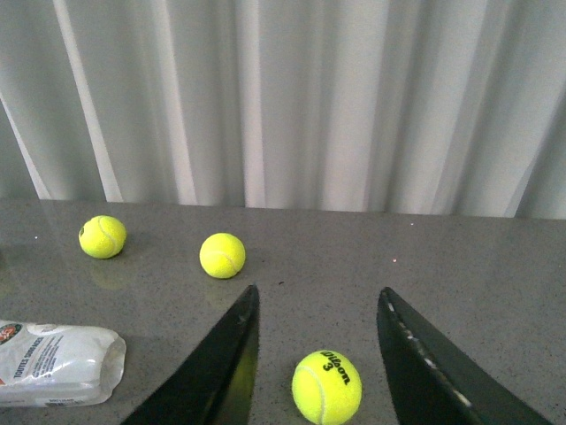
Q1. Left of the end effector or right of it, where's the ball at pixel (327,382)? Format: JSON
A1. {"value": "right"}

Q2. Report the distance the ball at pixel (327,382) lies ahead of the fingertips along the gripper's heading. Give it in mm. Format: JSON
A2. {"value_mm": 126}

